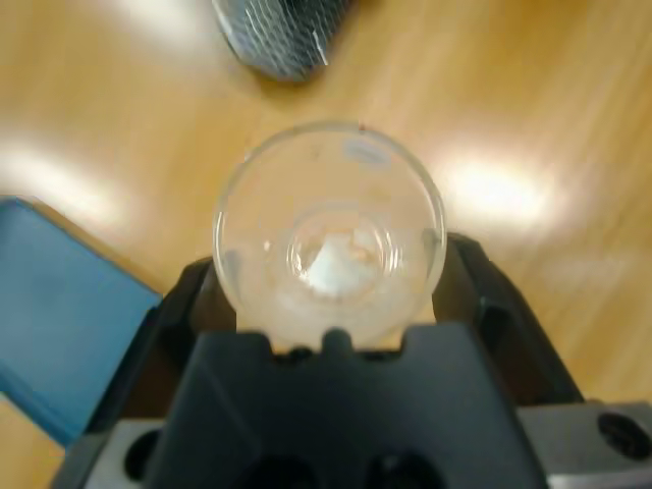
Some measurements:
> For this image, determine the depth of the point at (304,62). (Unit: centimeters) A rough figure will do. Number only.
21
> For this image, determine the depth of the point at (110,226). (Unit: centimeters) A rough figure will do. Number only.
26
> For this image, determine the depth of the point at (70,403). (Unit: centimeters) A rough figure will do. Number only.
28
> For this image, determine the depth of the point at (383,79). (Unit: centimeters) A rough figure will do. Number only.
23
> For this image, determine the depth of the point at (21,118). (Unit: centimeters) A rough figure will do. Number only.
27
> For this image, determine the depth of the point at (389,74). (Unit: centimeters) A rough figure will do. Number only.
23
